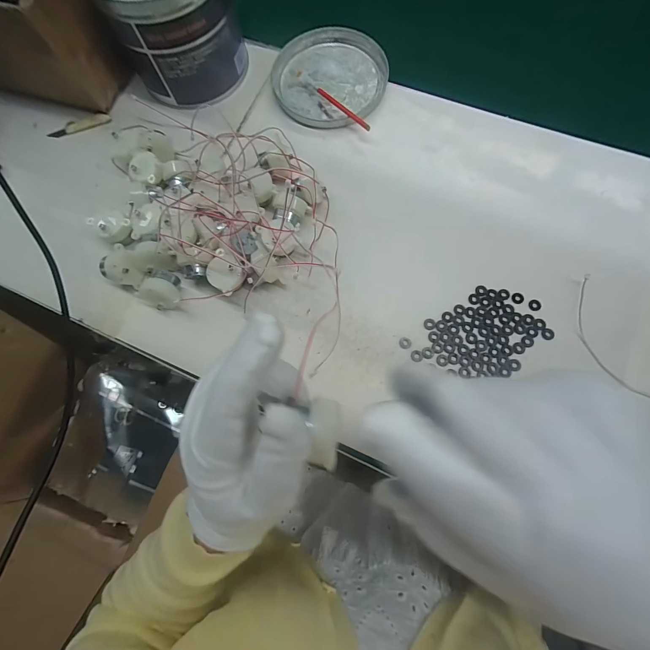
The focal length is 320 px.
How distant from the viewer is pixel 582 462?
0.114 m

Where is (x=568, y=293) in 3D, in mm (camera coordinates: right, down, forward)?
(222, -28, 288)

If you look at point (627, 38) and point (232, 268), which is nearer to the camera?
point (232, 268)

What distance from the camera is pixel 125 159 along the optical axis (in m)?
0.328

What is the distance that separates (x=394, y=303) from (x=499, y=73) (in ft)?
3.032

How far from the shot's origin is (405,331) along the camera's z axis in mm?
293

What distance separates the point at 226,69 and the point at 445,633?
552mm

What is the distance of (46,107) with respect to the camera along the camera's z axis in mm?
394

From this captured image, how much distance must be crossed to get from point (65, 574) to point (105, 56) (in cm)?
74.3

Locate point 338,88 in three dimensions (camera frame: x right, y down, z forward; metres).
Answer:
(0.016, -0.272, 0.362)

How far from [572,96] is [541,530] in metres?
1.119

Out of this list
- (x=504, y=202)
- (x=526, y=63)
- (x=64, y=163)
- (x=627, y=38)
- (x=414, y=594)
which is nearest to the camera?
(x=414, y=594)

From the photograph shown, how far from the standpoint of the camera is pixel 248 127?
359 millimetres

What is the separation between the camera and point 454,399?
0.127m

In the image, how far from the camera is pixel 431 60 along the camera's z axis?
841 mm

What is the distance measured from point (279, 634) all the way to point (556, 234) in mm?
395

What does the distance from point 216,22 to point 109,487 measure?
0.730m

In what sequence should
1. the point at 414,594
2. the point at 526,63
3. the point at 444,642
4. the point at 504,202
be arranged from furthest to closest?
the point at 526,63, the point at 504,202, the point at 414,594, the point at 444,642

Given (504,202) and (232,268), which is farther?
(504,202)

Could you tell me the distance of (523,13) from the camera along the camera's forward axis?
0.733 metres

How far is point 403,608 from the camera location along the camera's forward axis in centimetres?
23.9

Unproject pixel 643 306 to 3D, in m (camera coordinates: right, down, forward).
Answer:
(0.277, -0.016, 0.275)

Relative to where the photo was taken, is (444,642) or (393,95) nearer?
(444,642)
